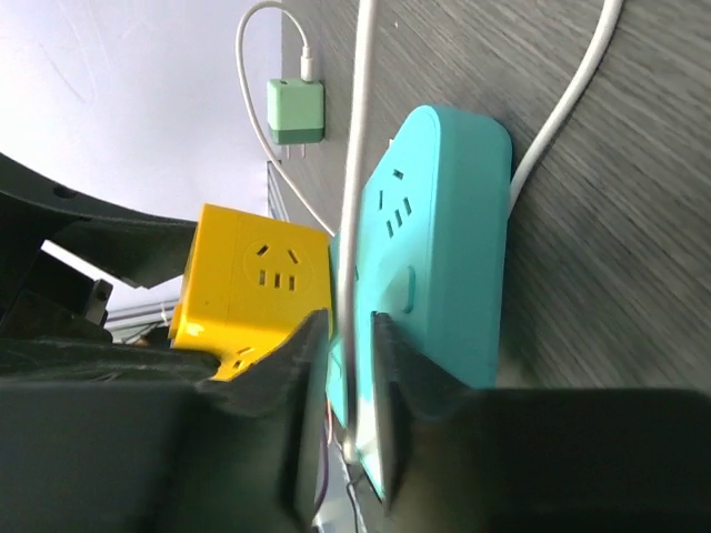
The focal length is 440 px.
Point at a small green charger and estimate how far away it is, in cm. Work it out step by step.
Location: (294, 100)
Opposite edges: (296, 79), (296, 143)
Size in the image = 143 - 79 = 64 px
Physical size ≈ 4.7 cm
Distance from the camera = focal length × physical size / size in the image = 440 × 4.7 / 64 = 32.3 cm
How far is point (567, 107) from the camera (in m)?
0.122
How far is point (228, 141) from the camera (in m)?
0.583
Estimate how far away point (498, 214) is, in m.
0.138
